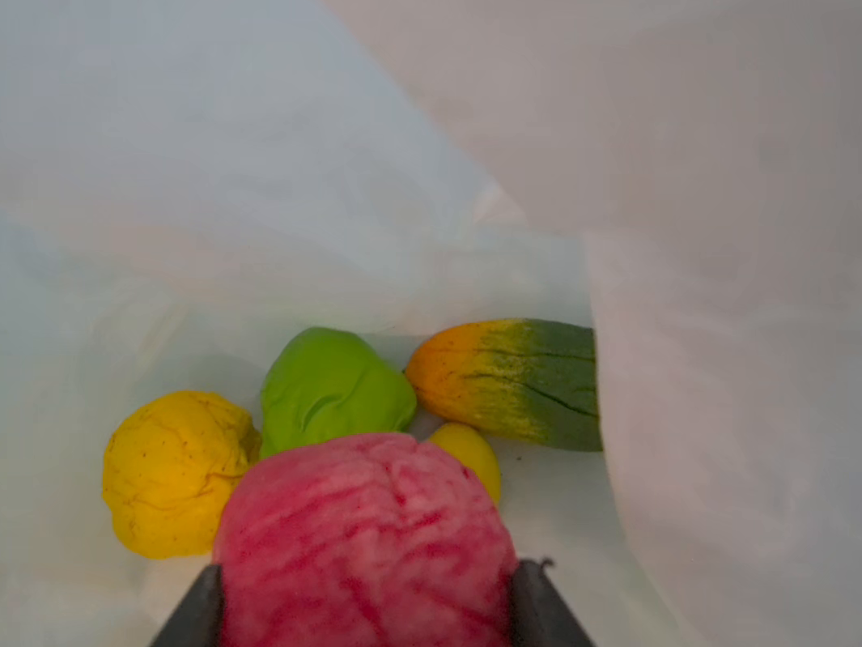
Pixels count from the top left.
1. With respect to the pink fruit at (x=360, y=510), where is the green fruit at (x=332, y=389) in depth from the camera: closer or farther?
farther
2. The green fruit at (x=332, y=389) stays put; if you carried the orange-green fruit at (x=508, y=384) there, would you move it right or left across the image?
left
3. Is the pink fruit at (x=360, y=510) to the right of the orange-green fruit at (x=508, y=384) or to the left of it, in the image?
left
